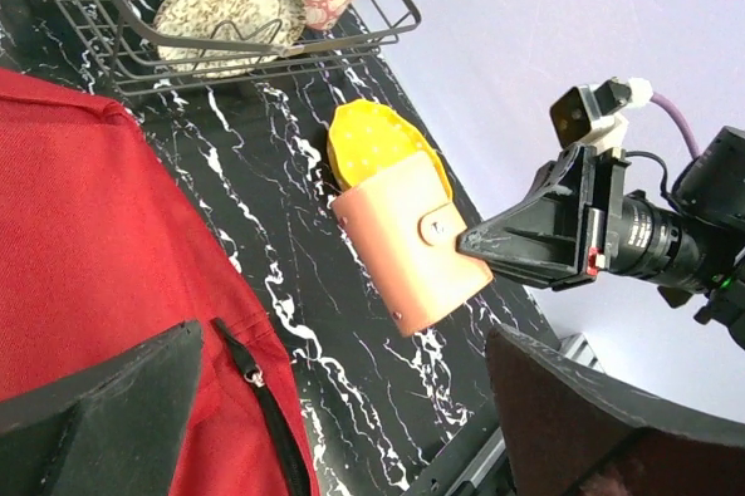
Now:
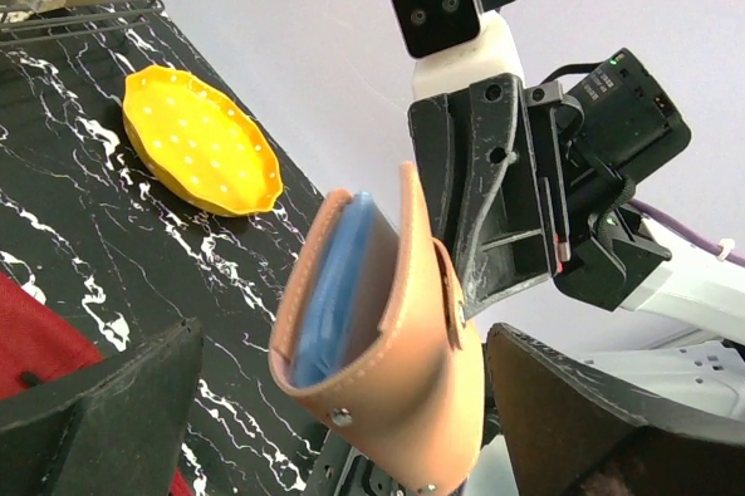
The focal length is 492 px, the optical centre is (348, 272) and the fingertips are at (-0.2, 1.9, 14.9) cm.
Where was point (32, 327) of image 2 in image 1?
[228, 288]
